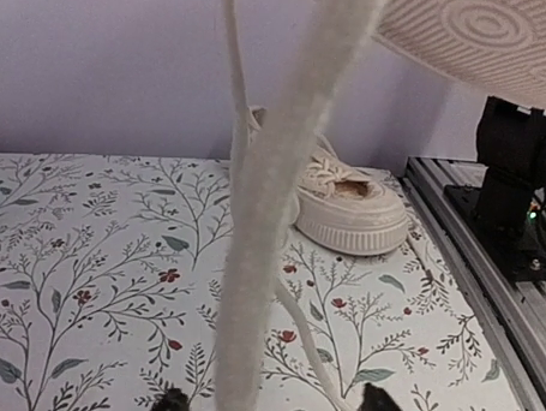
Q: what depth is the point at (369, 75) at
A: ~57.2 cm
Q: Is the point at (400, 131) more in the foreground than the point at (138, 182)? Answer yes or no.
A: No
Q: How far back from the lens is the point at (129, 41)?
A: ~53.7 cm
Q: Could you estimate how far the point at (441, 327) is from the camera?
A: ~29.3 cm
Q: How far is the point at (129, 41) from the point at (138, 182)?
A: ~21.8 cm
